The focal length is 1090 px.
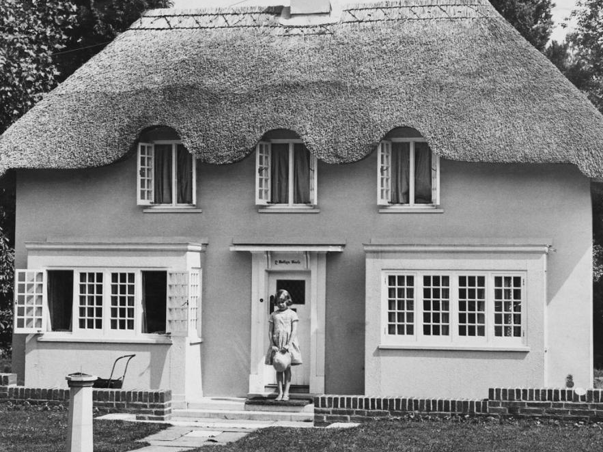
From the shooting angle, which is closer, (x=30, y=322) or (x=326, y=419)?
(x=326, y=419)

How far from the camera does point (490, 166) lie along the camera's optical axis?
2024 cm

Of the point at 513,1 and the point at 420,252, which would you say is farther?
the point at 513,1

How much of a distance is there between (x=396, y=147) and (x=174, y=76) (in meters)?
4.62

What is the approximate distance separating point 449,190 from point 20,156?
8285mm

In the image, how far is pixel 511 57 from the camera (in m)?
21.1

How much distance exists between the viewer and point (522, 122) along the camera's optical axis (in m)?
19.8

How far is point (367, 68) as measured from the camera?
832 inches

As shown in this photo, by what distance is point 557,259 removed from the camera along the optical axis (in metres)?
20.0

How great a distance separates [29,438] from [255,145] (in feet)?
24.2

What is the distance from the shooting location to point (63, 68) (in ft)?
111

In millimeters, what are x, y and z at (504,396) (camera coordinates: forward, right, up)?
(16925, 3131, -2631)

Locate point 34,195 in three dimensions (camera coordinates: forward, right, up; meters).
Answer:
(21.77, -5.34, 0.61)

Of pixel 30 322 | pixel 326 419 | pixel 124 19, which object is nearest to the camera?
pixel 326 419

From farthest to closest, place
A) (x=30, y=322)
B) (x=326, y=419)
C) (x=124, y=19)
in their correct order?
(x=124, y=19), (x=30, y=322), (x=326, y=419)

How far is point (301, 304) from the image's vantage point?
2080 cm

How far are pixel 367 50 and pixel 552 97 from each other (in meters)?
3.75

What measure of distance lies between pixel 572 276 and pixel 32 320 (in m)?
10.0

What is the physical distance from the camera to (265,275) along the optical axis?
2075 cm

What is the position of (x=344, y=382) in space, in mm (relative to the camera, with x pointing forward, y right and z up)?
(20367, 801, -2919)

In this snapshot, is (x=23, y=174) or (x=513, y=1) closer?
(x=23, y=174)

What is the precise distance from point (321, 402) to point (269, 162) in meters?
5.64

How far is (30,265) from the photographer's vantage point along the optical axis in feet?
67.8
